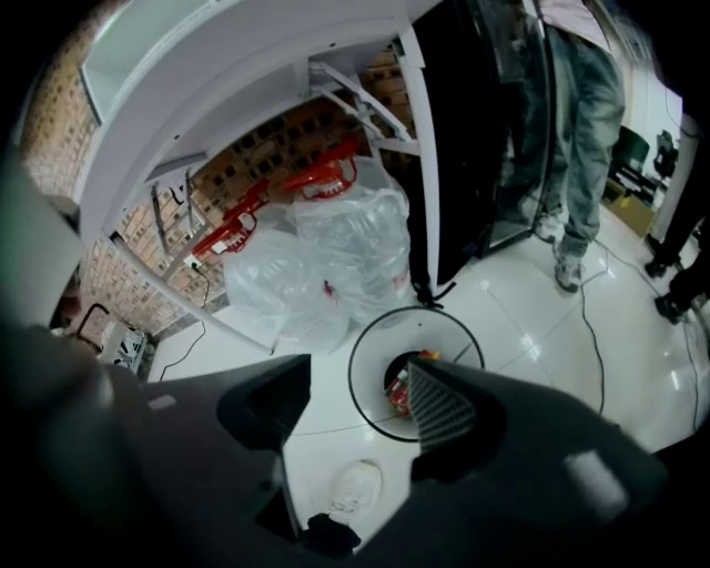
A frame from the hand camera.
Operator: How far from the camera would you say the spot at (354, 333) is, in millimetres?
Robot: 600 millimetres.
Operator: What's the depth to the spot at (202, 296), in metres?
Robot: 0.940 metres.
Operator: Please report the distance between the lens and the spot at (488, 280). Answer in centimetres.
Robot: 55.5 centimetres.
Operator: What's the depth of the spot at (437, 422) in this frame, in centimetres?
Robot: 6.1 centimetres.
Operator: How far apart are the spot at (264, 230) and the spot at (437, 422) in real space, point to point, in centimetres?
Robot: 45.7 centimetres.
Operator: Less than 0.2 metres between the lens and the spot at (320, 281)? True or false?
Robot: False.
